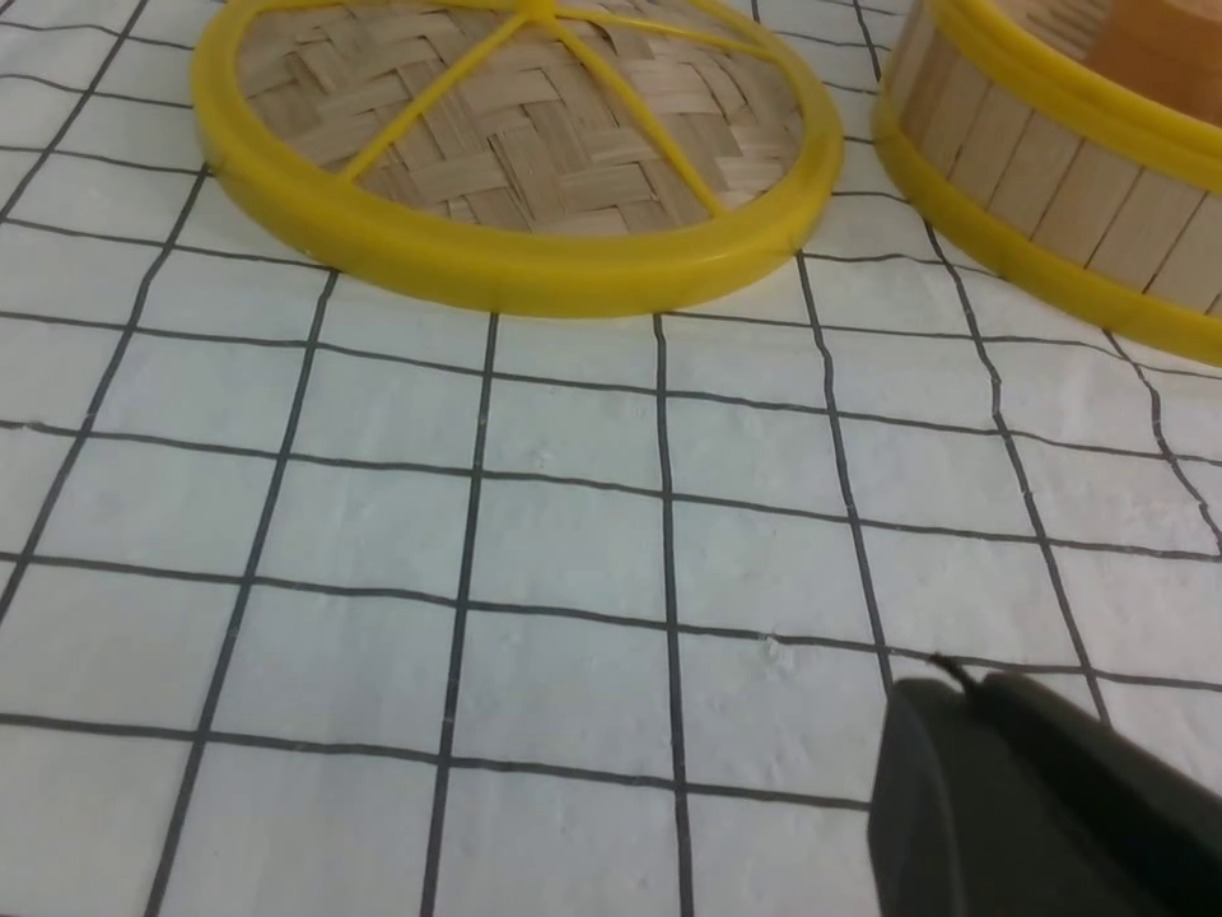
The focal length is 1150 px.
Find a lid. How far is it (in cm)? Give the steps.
Position in the image: (521, 140)
Opposite edges: (208, 159), (842, 159)
Size in the image = 842 − 208 = 634 px
True size ≈ 20.7 cm
Distance = focal length × true size / size in the image = 1150 × 20.7 / 634 = 37.5 cm
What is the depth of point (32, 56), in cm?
39.5
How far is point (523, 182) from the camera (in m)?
0.339
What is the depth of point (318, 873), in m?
0.210
